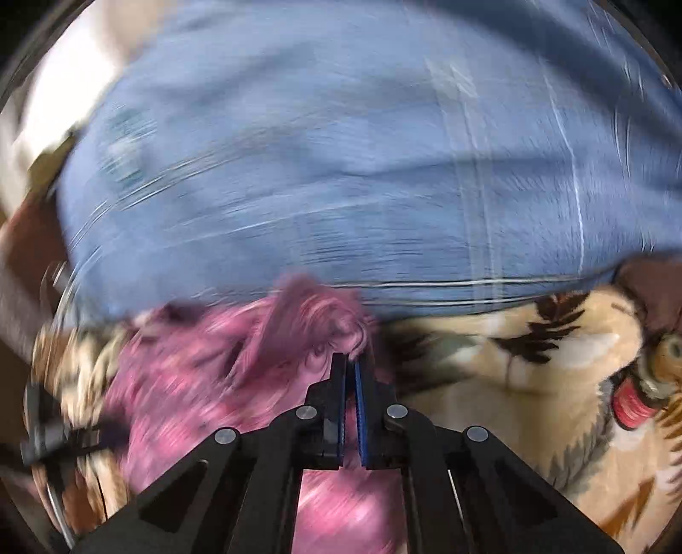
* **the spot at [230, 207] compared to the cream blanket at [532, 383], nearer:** the cream blanket at [532, 383]
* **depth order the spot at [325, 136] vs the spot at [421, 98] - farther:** the spot at [325, 136]
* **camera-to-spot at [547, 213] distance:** 13.6 centimetres
